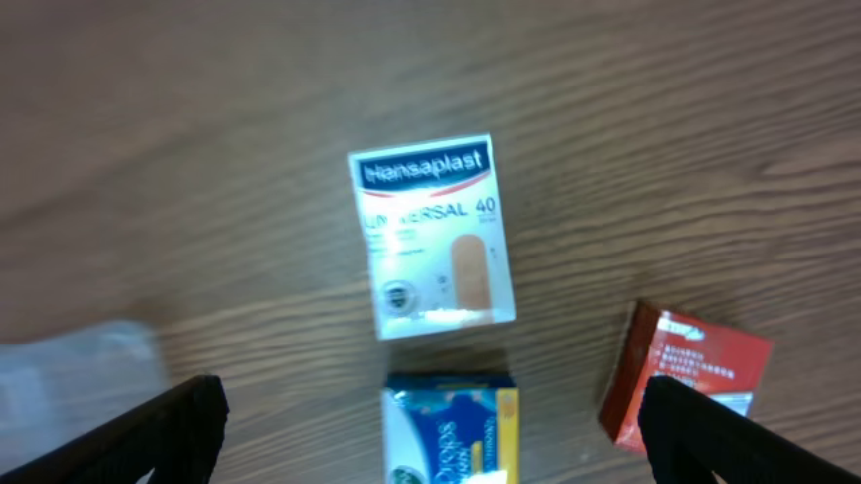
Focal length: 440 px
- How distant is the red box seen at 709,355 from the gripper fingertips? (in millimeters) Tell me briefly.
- That's about 231 millimeters.
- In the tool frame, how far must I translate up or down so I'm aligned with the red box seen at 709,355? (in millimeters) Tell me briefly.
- Move 95 millimeters down.
